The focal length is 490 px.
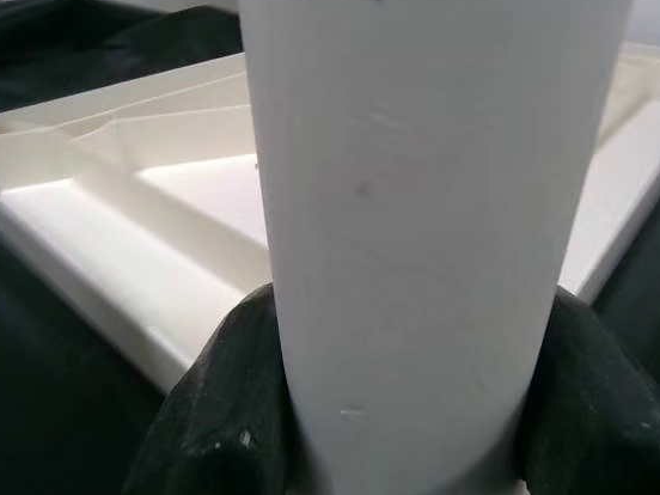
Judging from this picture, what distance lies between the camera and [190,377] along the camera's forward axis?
0.06 m

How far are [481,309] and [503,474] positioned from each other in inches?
1.18

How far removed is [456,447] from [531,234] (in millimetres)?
29

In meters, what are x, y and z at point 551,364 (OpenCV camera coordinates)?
(0.029, 0.015, 0.062)

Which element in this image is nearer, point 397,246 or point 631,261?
point 397,246

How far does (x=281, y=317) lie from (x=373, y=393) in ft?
0.05

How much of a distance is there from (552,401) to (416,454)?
1.9 centimetres

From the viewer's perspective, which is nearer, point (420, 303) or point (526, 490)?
point (420, 303)

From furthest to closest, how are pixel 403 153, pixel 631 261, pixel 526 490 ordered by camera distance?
pixel 631 261 → pixel 526 490 → pixel 403 153

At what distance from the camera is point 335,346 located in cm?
5.7

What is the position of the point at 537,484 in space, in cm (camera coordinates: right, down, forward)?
(2.8, 3.2, 6.4)

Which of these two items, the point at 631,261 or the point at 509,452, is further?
the point at 631,261

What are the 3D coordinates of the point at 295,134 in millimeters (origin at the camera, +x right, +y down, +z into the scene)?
(-4, -12, 52)

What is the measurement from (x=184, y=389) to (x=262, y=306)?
0.02 m

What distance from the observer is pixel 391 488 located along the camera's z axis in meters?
0.06

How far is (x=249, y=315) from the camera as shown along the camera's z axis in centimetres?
7.2

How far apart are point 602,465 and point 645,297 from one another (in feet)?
0.57

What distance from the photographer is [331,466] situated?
0.216 feet

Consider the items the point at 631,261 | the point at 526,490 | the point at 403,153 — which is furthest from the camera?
the point at 631,261

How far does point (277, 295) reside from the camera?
0.06 metres

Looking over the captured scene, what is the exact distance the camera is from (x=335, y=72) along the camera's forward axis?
4.9 cm

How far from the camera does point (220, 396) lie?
0.06m

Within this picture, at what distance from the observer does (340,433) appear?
62 mm
